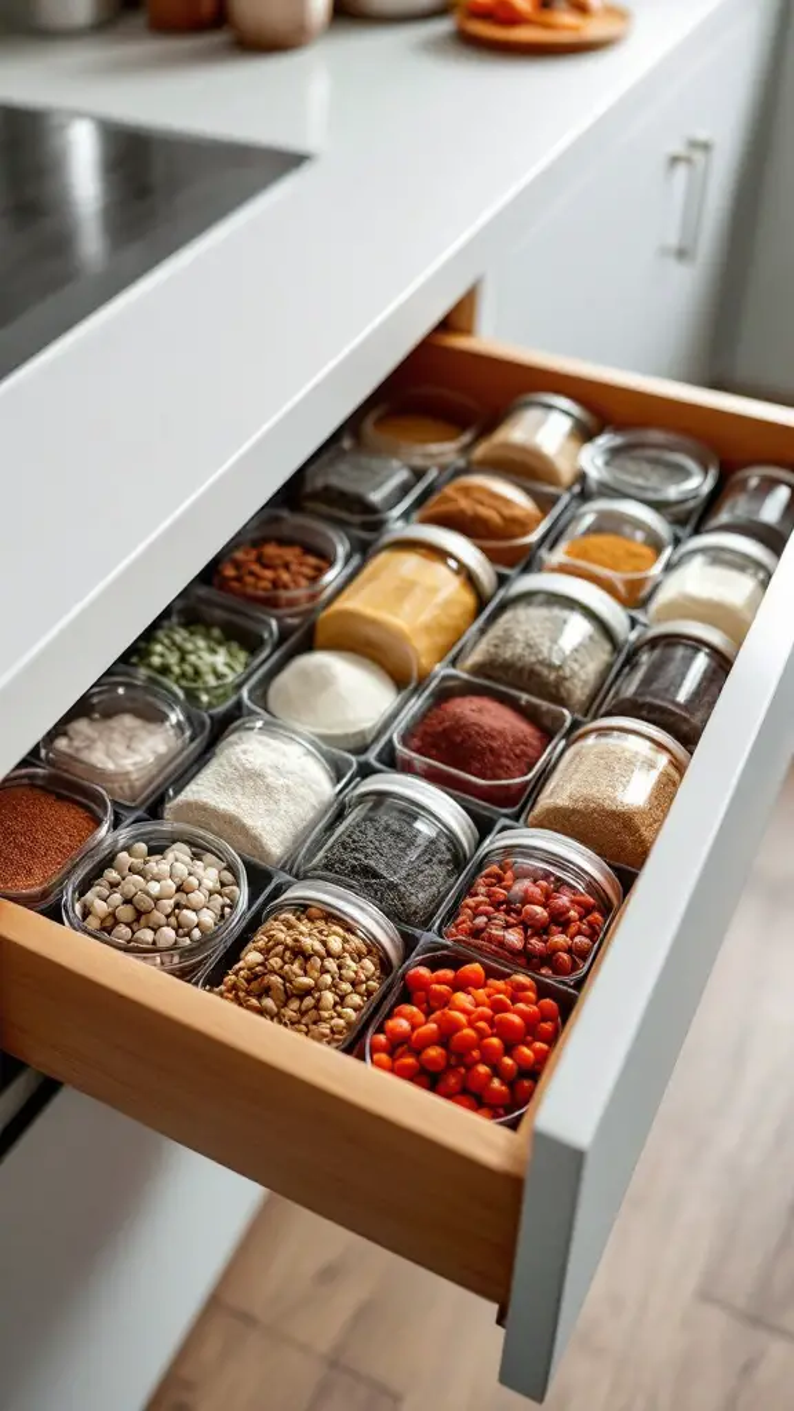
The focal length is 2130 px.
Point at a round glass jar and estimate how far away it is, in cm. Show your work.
Position in the image: (316, 962)
Opposite edges: (232, 1003), (390, 922)
Apparent span = sqrt((390 - 232)^2 + (1003 - 922)^2) = 178 px
Real span: about 7.9 cm
Depth = focal length * real span / apparent span = 2130 * 7.9 / 178 = 94.5 cm
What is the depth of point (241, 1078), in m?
0.863
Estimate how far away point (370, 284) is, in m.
1.083
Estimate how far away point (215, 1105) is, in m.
0.884
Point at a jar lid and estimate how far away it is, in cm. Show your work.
Position in the image: (649, 466)
Opposite edges: (579, 458), (717, 476)
Apparent span = sqrt((717 - 579)^2 + (476 - 458)^2) = 139 px
Real span: about 8.1 cm
Depth = focal length * real span / apparent span = 2130 * 8.1 / 139 = 124.1 cm
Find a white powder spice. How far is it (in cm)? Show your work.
Position in the image: (258, 795)
Opposite edges: (166, 810), (332, 780)
Apparent span = sqrt((332 - 166)^2 + (810 - 780)^2) = 169 px
Real span: about 8.1 cm
Depth = focal length * real span / apparent span = 2130 * 8.1 / 169 = 102.1 cm
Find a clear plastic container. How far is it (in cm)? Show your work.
Position in the image: (492, 972)
Opposite edges: (390, 988), (557, 1042)
Apparent span = sqrt((557 - 390)^2 + (1042 - 988)^2) = 176 px
Real span: about 7.8 cm
Depth = focal length * real span / apparent span = 2130 * 7.8 / 176 = 94.4 cm
